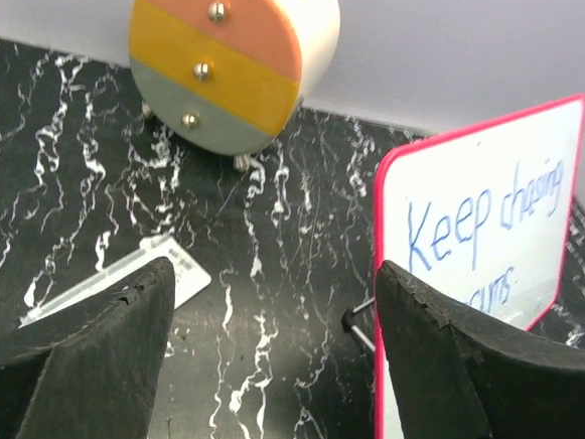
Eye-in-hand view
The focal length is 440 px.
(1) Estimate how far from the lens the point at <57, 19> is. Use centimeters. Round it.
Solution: Roughly 64 cm.
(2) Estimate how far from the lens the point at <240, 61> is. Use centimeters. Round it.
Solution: Roughly 50 cm.
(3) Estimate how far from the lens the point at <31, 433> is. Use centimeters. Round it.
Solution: Roughly 6 cm.
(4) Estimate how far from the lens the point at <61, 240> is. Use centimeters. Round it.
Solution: Roughly 46 cm.
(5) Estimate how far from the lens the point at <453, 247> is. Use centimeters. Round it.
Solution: Roughly 39 cm.
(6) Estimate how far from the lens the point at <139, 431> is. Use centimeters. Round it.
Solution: Roughly 11 cm.
